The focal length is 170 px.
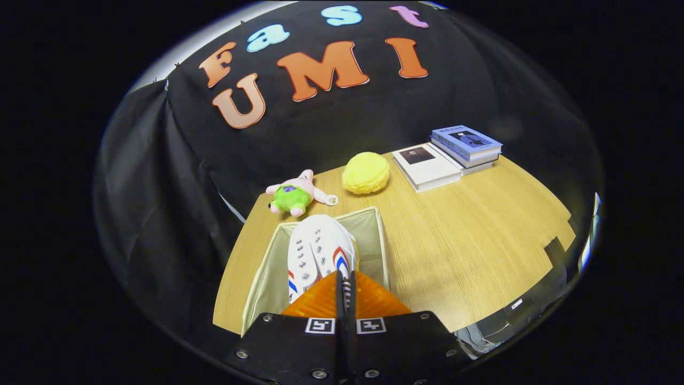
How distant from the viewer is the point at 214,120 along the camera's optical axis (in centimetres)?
64.7

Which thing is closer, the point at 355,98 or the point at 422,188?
the point at 422,188

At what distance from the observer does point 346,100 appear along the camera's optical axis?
0.661 m

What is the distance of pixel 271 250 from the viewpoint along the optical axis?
261 millimetres

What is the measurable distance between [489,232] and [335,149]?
0.740 meters

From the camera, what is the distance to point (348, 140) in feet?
2.591

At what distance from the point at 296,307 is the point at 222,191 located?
1165 mm

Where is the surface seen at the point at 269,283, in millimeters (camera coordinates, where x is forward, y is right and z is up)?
(220, -119, -148)

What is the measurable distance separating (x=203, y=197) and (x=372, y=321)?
1102 millimetres

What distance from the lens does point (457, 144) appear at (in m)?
0.460

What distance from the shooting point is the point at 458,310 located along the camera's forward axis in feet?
0.639

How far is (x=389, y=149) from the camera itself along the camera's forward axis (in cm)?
82.1

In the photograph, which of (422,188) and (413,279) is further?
(422,188)

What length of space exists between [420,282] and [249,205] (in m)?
1.087

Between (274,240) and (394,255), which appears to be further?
(394,255)

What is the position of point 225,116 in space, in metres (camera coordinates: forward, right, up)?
(0.648, -0.631, 0.493)

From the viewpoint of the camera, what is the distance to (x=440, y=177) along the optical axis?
0.459 meters

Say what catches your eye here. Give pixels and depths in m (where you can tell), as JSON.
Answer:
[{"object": "yellow bumpy cushion-like ball", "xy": [366, 172], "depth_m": 0.504}, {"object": "white shoe", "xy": [315, 248]}, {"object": "wooden table", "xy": [481, 251], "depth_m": 0.269}, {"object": "pale fabric storage box", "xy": [374, 235], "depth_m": 0.302}]
